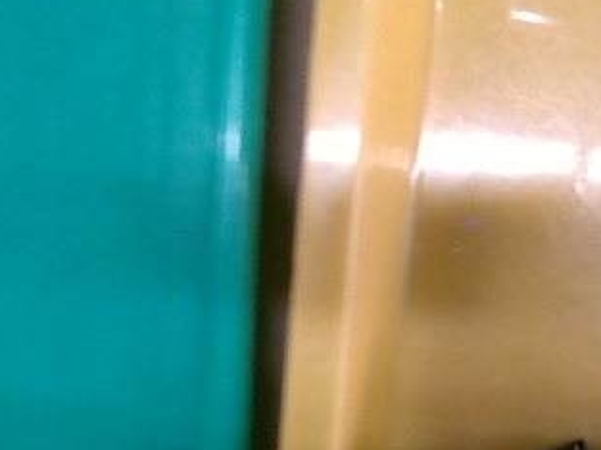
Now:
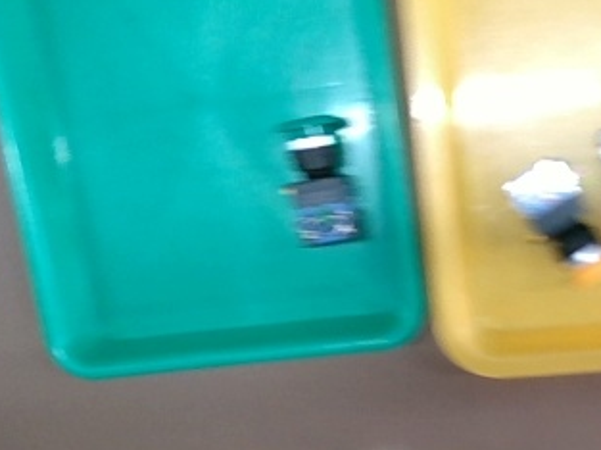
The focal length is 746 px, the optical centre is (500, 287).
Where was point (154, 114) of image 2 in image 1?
out of view
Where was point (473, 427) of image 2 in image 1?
out of view
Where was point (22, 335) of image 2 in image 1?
out of view
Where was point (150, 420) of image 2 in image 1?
out of view
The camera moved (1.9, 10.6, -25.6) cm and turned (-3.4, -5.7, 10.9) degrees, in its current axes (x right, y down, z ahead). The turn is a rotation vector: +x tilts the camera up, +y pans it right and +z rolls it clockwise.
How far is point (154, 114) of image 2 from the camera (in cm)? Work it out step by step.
Match in image 1: out of view, so can't triangulate
Estimated depth ≈ 47.5 cm
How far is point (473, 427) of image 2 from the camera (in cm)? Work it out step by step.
Match in image 1: out of view, so can't triangulate
Estimated depth ≈ 50.3 cm
